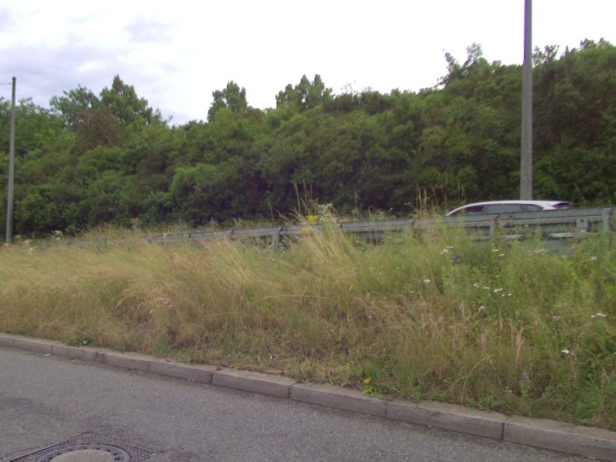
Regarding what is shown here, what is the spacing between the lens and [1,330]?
28.4 ft

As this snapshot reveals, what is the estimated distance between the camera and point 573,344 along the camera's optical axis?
522 centimetres

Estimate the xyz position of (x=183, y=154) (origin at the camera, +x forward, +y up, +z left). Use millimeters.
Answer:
(34299, 4587, 7712)

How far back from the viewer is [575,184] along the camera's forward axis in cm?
2214

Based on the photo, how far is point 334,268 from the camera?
701 cm

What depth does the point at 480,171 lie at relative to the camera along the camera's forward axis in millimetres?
23715

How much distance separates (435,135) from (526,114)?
3.42 metres

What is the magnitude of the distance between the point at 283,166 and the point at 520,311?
21.5 m

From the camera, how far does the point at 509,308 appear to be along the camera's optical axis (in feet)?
20.1

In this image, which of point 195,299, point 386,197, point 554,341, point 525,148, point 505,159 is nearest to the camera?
point 554,341

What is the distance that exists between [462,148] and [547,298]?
681 inches

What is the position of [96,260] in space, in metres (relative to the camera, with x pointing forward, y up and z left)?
(10.56, -0.56, 4.13)

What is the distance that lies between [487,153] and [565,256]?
1578 cm

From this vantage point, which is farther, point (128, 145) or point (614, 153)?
point (128, 145)

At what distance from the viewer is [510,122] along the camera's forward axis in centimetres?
2364

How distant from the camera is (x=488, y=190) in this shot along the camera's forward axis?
2321cm

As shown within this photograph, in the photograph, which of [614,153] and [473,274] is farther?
[614,153]

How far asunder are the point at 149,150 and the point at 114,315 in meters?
28.8

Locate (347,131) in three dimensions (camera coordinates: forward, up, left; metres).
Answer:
(28.88, 4.83, -1.86)

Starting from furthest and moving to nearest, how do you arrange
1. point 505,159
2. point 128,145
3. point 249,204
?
point 128,145, point 249,204, point 505,159

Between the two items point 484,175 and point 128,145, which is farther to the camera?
point 128,145

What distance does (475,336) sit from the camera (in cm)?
563

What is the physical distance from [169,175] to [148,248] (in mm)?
22296
